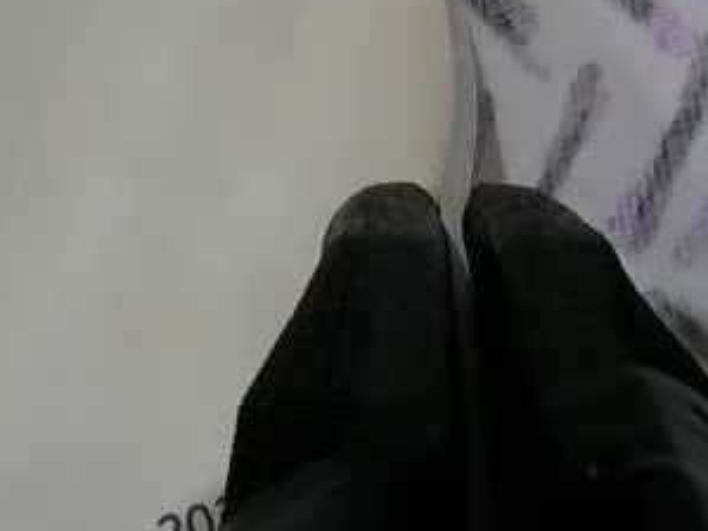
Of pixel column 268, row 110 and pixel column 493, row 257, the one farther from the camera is pixel column 268, row 110.
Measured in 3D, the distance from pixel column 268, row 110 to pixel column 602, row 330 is 6.6 cm.
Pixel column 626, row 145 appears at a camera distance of 12.8 cm.
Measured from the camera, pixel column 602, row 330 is 7.0 cm away.
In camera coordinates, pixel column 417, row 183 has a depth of 12.7 cm.
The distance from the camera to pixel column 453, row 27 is 13.0 cm.
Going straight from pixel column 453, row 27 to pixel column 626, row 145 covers 2.9 cm.
